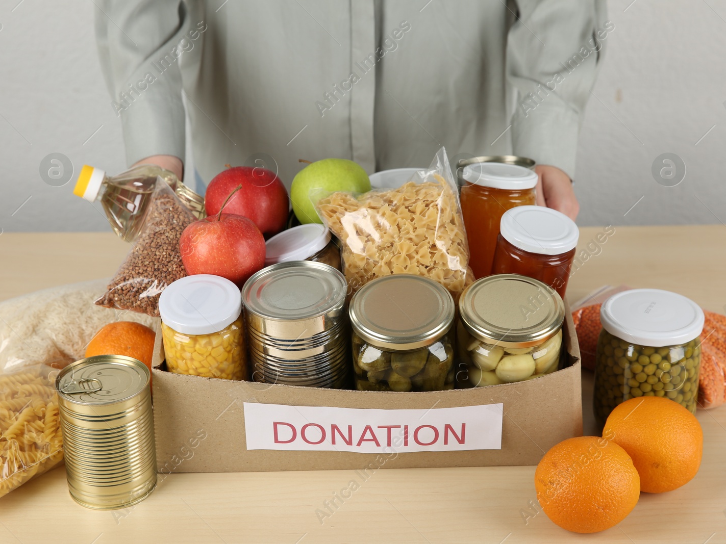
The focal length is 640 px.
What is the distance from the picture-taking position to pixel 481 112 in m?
1.30

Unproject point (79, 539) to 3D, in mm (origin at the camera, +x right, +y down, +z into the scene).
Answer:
(-286, 270, 648)

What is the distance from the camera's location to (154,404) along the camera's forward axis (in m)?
0.70

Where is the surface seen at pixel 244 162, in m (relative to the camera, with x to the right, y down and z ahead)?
(-0.24, -0.22, 1.30)

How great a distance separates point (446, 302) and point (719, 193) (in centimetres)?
176

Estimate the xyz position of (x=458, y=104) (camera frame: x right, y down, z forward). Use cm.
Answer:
(19, -33, 126)

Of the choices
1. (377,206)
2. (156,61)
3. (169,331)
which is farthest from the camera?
(156,61)

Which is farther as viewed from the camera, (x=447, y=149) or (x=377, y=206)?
(x=447, y=149)

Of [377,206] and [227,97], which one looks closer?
[377,206]

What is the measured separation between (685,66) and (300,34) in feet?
4.30

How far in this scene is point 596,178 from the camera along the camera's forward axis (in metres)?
2.05

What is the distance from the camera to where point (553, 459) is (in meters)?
0.64

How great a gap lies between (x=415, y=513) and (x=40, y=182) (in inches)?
71.1

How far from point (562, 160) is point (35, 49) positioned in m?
1.53

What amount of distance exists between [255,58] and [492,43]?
44 centimetres

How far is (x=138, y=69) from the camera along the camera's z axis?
1.07 meters

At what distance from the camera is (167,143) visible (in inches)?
42.3

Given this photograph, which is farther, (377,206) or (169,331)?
(377,206)

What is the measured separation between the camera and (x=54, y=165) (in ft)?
6.25

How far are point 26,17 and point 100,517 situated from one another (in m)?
1.62

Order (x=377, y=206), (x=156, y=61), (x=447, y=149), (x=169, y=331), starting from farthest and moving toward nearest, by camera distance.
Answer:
(x=447, y=149) > (x=156, y=61) > (x=377, y=206) > (x=169, y=331)

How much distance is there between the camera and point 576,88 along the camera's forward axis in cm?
111

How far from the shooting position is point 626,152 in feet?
6.65
